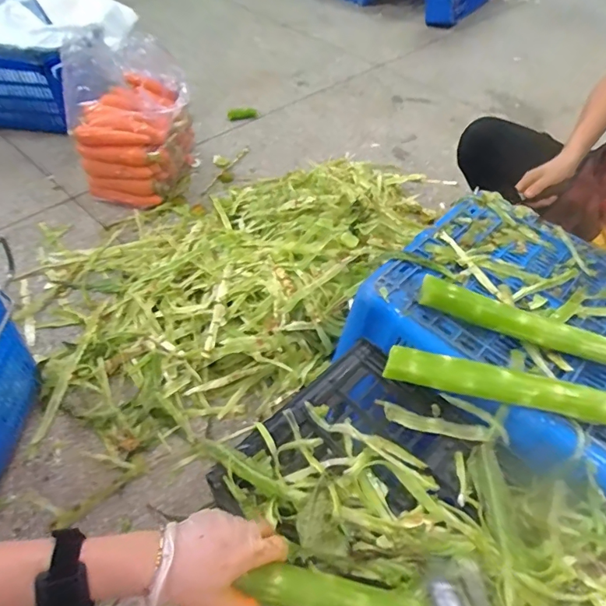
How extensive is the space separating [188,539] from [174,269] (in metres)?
0.773

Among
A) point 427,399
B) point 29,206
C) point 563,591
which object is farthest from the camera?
point 29,206

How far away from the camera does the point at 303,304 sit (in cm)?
96.0

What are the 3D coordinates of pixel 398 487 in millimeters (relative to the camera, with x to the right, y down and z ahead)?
(113, 219, 538)

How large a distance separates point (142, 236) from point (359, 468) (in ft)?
2.988

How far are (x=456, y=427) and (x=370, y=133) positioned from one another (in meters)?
1.249

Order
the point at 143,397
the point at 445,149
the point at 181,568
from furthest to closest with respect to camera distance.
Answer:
the point at 445,149 → the point at 143,397 → the point at 181,568

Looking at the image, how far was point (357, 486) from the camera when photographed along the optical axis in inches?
20.74

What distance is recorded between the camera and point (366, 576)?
1.524ft

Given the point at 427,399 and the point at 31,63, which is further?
the point at 31,63

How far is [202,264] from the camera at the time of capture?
43.09 inches

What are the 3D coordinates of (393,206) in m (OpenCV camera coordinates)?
(0.261, -0.279, 1.311)

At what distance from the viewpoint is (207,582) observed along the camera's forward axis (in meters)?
0.389

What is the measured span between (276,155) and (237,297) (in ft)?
2.273

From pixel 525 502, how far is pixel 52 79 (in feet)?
4.782

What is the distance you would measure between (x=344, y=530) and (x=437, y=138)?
138.9 cm

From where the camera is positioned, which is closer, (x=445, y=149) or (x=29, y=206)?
(x=29, y=206)

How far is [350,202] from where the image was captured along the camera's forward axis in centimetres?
108.5

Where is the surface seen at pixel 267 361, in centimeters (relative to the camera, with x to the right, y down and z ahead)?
(-7.3, 11.9, 93.2)

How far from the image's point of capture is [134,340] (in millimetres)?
953

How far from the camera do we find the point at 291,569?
0.433m

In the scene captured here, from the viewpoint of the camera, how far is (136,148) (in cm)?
117.5

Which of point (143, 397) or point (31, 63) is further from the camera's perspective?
point (31, 63)
